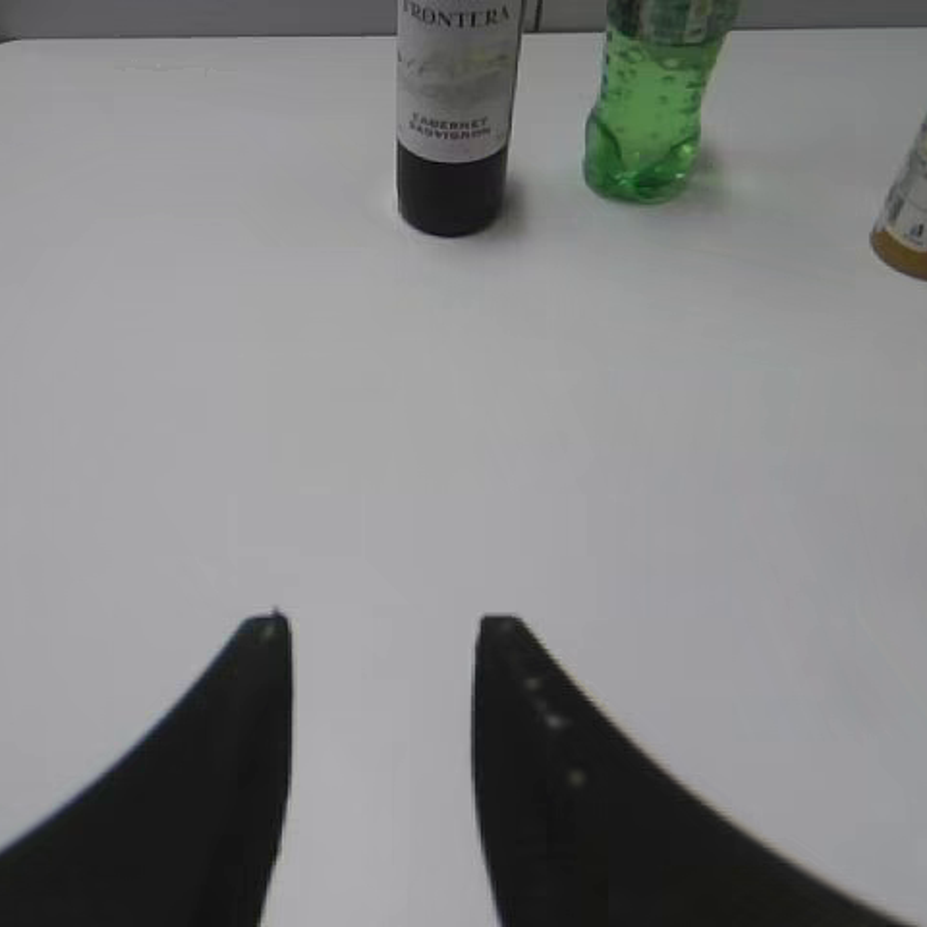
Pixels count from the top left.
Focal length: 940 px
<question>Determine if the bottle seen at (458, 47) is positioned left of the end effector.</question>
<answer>nope</answer>
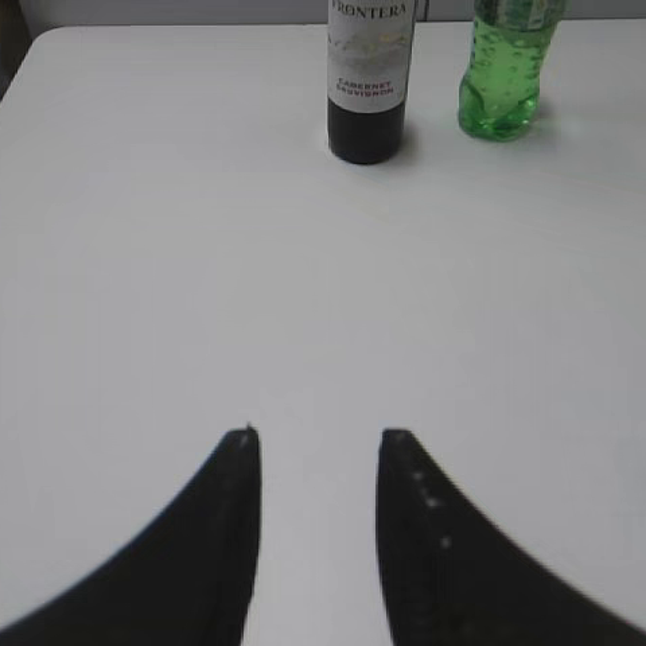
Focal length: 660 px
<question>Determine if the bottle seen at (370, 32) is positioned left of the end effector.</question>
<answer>nope</answer>
